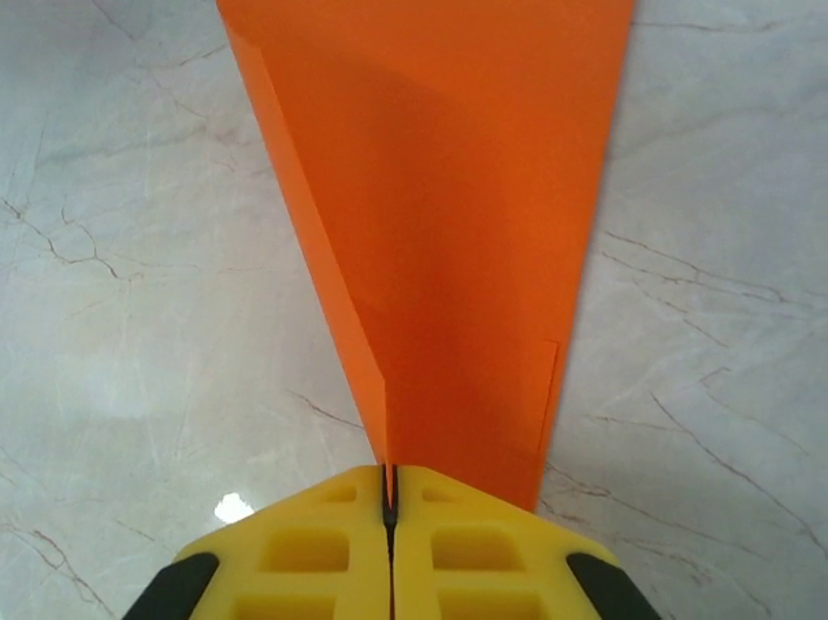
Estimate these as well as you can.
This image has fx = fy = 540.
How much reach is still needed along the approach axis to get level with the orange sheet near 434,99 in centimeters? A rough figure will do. 6 centimetres
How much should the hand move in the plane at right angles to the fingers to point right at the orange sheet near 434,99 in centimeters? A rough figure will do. 1 centimetre to the right, 6 centimetres up
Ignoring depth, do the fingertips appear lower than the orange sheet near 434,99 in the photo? yes
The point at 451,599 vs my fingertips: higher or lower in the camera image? lower
